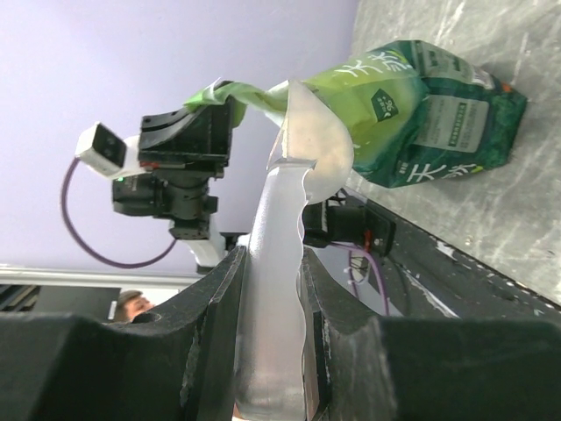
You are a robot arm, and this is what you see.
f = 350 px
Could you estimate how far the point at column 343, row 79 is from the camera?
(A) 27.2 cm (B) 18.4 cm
A

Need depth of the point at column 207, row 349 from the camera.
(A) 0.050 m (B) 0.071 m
B

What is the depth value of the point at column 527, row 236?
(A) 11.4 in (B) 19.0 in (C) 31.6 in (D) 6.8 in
A

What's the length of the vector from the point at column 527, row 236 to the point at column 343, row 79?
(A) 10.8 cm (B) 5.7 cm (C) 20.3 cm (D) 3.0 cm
C

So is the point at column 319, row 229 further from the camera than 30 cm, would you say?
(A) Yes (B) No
A

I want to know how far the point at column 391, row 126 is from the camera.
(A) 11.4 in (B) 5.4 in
A

